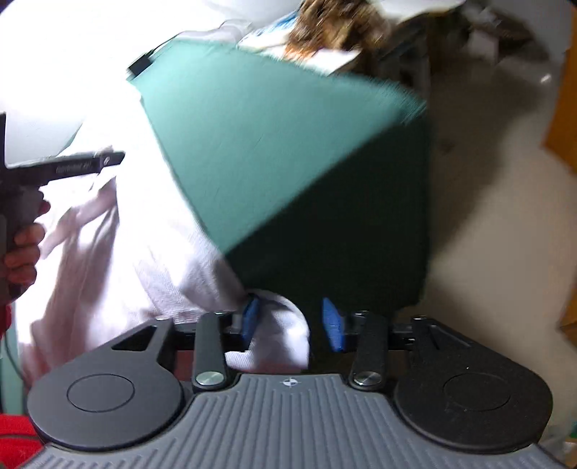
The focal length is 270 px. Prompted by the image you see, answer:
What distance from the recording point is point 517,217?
0.71 m

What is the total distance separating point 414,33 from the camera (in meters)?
0.46

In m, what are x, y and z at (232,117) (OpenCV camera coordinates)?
(-0.047, -0.090, 0.197)

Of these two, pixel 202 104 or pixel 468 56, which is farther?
pixel 468 56

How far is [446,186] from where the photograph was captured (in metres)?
0.86

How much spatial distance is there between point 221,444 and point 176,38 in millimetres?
845

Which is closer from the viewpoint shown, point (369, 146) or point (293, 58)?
point (369, 146)

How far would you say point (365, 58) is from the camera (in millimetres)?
412

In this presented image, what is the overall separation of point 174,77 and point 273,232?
0.35 meters

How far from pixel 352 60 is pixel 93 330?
53.0 centimetres

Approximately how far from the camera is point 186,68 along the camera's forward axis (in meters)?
0.33

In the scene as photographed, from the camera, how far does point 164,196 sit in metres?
0.16

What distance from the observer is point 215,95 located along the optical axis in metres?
0.23

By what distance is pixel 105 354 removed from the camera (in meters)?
0.05

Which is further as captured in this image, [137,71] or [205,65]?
[137,71]

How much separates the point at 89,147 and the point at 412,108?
0.42 meters

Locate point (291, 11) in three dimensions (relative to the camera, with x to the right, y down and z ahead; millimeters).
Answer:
(0, -738, 678)

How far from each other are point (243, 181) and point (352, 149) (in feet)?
0.21

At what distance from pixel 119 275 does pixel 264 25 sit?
86.6cm

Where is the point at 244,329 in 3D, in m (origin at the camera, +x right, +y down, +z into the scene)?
(-0.016, 0.035, 0.088)

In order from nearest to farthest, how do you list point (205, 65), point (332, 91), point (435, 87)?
point (332, 91) → point (205, 65) → point (435, 87)

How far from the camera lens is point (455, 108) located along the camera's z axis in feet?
3.31

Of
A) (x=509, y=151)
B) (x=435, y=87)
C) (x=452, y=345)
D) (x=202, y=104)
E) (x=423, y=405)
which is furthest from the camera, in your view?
(x=435, y=87)
